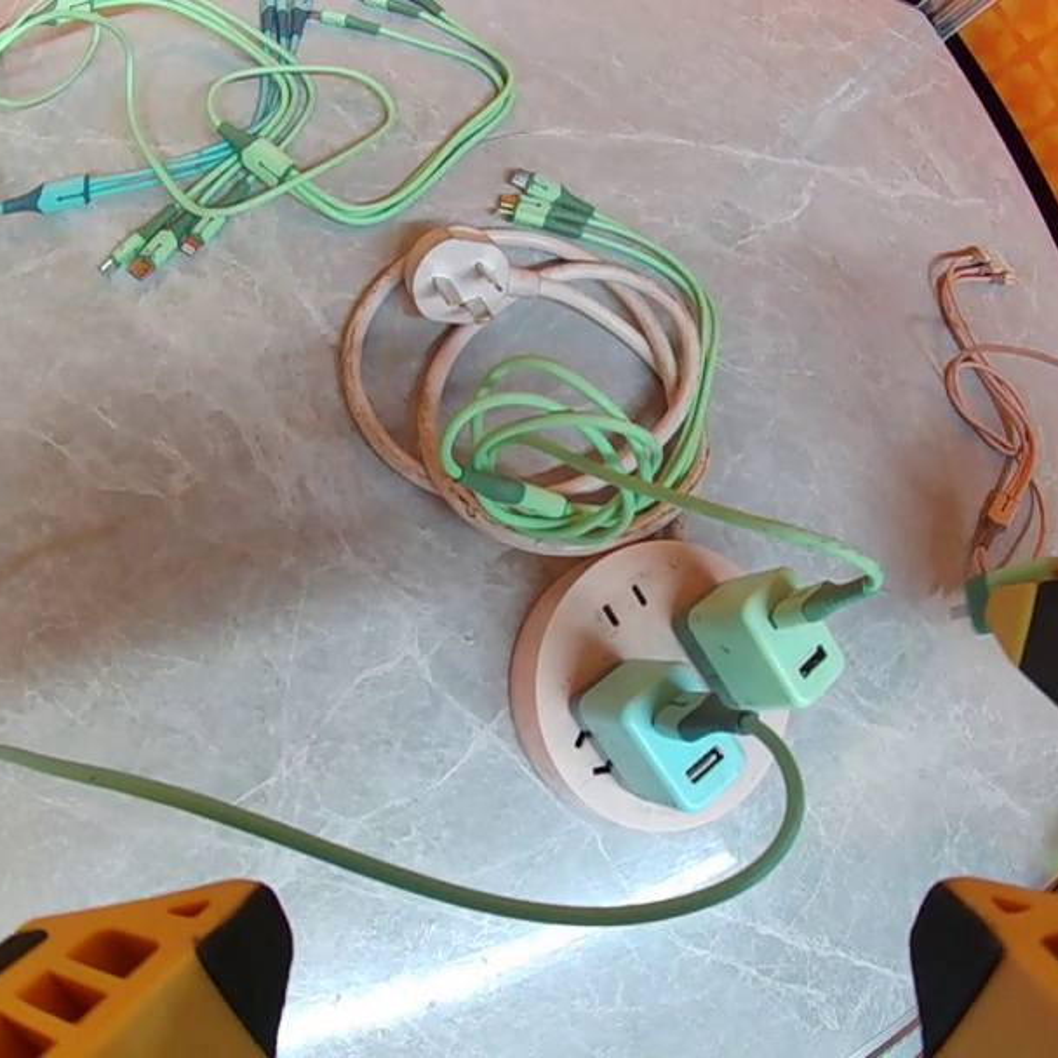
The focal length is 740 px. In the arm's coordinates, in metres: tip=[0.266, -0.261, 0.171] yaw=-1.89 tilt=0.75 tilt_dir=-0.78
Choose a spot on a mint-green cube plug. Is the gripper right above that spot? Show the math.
Mint-green cube plug: pixel (759, 637)
Where the gripper would land: (410, 779)
Error right in the picture ≈ 0.088 m
Error up in the picture ≈ 0.046 m
Picture right, in the arm's axes = (cos(yaw), sin(yaw)) = (cos(-1.89), sin(-1.89)) = (-0.314, -0.949)
Picture up, in the arm's axes = (-sin(yaw), cos(yaw)) = (0.949, -0.314)
Move = error right · picture right + error up · picture up = 0.088 · (-0.314, -0.949) + 0.046 · (0.949, -0.314) = (0.016, -0.098) m
New position = tip + move = (0.266, -0.261) + (0.016, -0.098) = (0.282, -0.359) m
Distance to move = √(0.016² + (-0.098)²) = 0.099 m
Lined up (within 0.02 m)? 0.099 ≥ 0.02, so no
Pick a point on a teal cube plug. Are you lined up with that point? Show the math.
Teal cube plug: pixel (658, 738)
Where the gripper would land: (410, 779)
Error right in the picture ≈ 0.068 m
Error up in the picture ≈ 0.016 m
Picture right, in the arm's axes = (cos(yaw), sin(yaw)) = (cos(-1.89), sin(-1.89)) = (-0.314, -0.949)
Picture up, in the arm's axes = (-sin(yaw), cos(yaw)) = (0.949, -0.314)
Move = error right · picture right + error up · picture up = 0.068 · (-0.314, -0.949) + 0.016 · (0.949, -0.314) = (-0.006, -0.070) m
New position = tip + move = (0.266, -0.261) + (-0.006, -0.070) = (0.260, -0.331) m
Distance to move = √((-0.006)² + (-0.070)²) = 0.070 m
Lined up (within 0.02 m)? 0.070 ≥ 0.02, so no
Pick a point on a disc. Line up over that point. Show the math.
Disc: pixel (585, 625)
Where the gripper would land: (410, 779)
Error right in the picture ≈ 0.058 m
Error up in the picture ≈ 0.054 m
Picture right, in the arm's axes = (cos(yaw), sin(yaw)) = (cos(-1.89), sin(-1.89)) = (-0.314, -0.949)
Picture up, in the arm's axes = (-sin(yaw), cos(yaw)) = (0.949, -0.314)
Move = error right · picture right + error up · picture up = 0.058 · (-0.314, -0.949) + 0.054 · (0.949, -0.314) = (0.033, -0.072) m
New position = tip + move = (0.266, -0.261) + (0.033, -0.072) = (0.299, -0.333) m
Distance to move = √(0.033² + (-0.072)²) = 0.079 m
Lined up before the move (within 0.02 m)? 0.079 ≥ 0.02, so no
